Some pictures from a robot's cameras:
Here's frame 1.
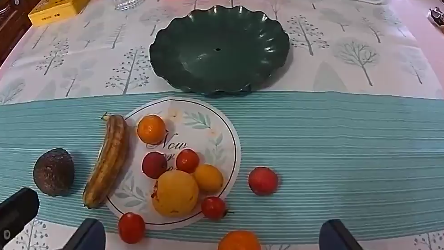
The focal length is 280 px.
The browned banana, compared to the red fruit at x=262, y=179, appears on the left side in the image.
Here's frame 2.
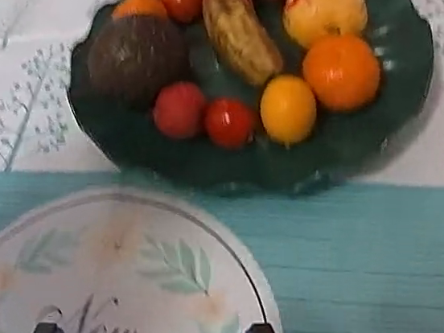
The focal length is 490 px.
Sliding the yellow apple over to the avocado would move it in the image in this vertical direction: down.
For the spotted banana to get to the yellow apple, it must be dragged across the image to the right.
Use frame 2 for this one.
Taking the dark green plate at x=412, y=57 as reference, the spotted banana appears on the left side in the photo.
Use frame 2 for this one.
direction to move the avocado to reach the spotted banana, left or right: right
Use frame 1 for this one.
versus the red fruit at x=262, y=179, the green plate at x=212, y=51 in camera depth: farther
